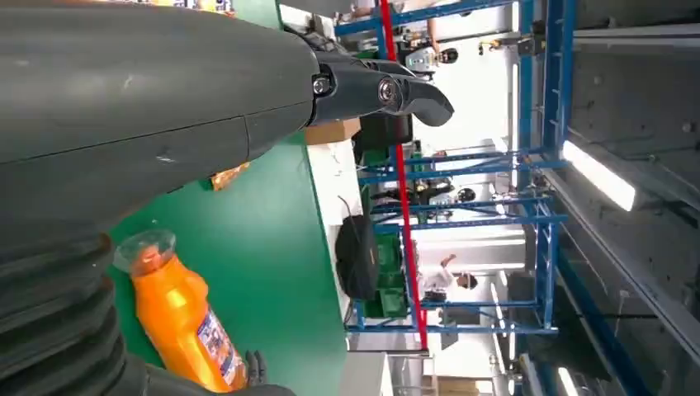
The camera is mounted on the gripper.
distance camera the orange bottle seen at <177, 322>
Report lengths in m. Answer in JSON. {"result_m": 0.383}
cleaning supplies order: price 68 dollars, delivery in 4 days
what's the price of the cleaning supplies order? the price is 68 dollars.
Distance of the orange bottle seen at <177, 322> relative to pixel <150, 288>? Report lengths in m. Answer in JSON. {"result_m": 0.048}
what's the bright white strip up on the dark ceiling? it's a long ceiling light that's switched on.
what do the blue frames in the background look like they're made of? they look like they're made of painted metal.
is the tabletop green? yes, it's green
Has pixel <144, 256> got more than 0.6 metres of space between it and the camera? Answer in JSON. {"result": false}
